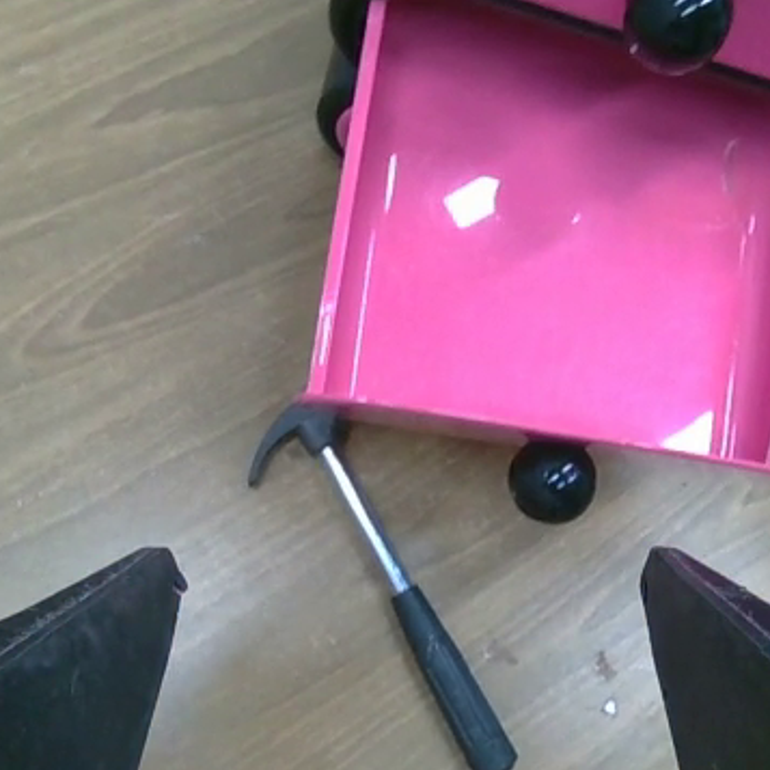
**How far do I need to slide sideways to line up with the drawer at (576,238)?**
58 millimetres to the right

**From the fingertips, how far forward (along the gripper axis) is the hammer at (415,624)?**
81 millimetres

**How far does the TCP still need to travel forward to reach the level of the drawer at (576,238)?**
187 millimetres

